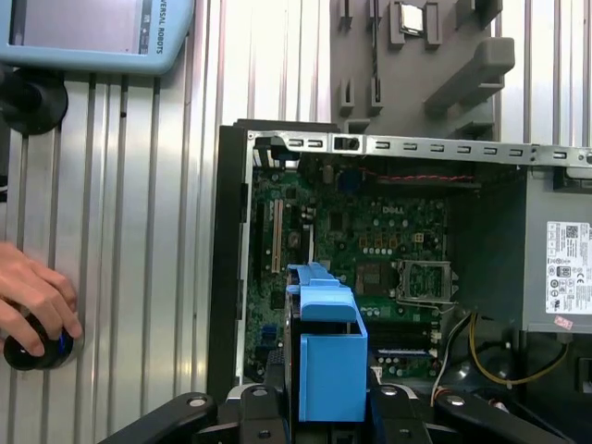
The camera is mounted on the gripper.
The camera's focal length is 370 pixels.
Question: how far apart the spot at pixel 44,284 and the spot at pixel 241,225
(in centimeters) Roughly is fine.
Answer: ~28 centimeters

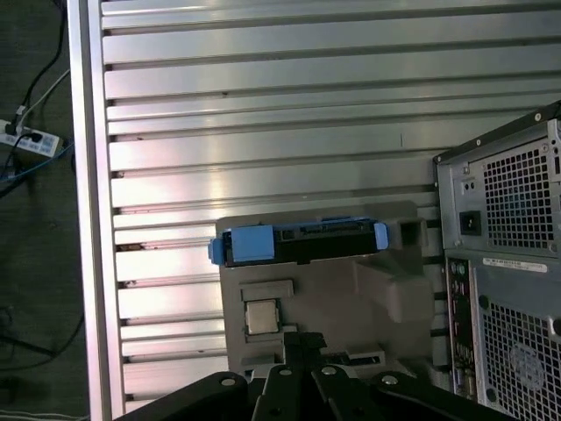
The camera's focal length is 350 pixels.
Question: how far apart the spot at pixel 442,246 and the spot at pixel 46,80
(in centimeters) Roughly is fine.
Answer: ~141 centimeters

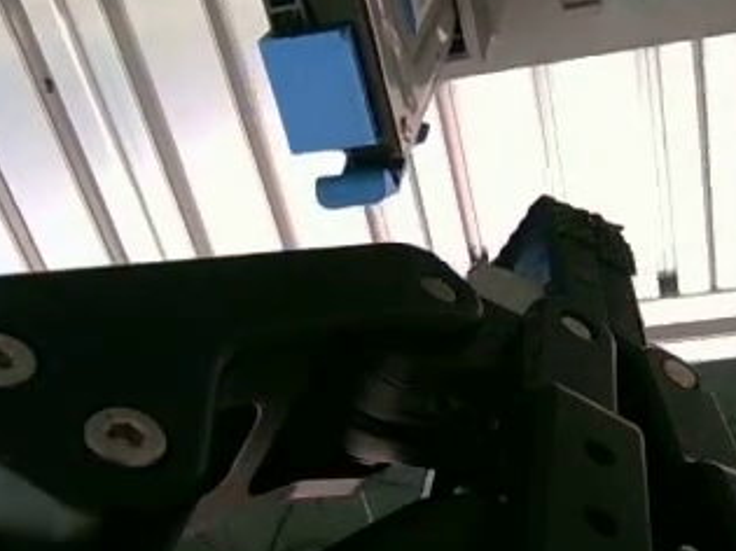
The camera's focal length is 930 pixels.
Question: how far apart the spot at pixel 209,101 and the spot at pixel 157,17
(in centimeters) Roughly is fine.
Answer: ~4 centimeters

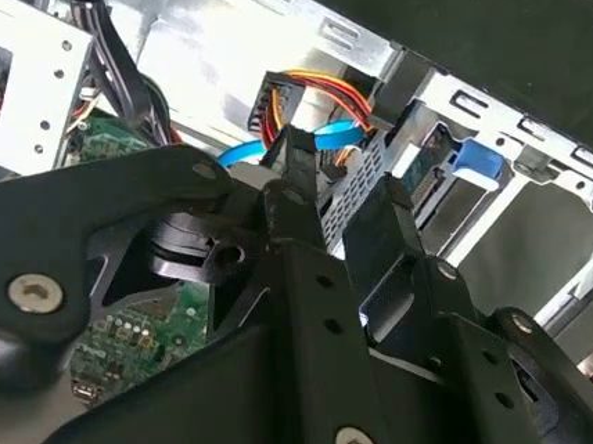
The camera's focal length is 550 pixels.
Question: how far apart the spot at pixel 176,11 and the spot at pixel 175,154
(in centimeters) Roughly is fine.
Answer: ~24 centimeters

